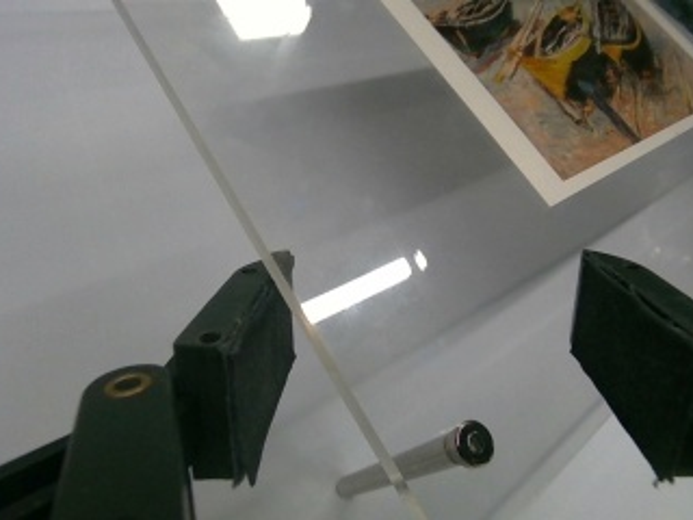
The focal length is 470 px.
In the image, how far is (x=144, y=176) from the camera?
6.79 inches

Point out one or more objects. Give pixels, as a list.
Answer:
- metal standoff (416, 460)

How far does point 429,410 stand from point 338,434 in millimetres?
28

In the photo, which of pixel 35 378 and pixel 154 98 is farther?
pixel 154 98

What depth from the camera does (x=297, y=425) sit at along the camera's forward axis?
0.462 ft

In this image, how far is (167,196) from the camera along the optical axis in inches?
6.73

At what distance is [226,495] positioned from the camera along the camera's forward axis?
0.120 m

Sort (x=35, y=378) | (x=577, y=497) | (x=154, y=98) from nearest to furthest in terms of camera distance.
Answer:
(x=35, y=378) → (x=577, y=497) → (x=154, y=98)

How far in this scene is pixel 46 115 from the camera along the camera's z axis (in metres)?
0.174

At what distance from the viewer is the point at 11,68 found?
18.1 centimetres

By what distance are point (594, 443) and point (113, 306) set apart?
6.68 inches

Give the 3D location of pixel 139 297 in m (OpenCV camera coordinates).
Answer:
(-0.063, 0.012, 0.149)

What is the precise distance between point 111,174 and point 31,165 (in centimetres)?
2.3

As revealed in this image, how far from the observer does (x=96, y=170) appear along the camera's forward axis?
0.168 m

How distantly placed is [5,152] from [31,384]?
8.1 centimetres

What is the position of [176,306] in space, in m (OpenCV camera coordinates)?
(-0.052, 0.014, 0.150)

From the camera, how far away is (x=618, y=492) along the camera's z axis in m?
0.157
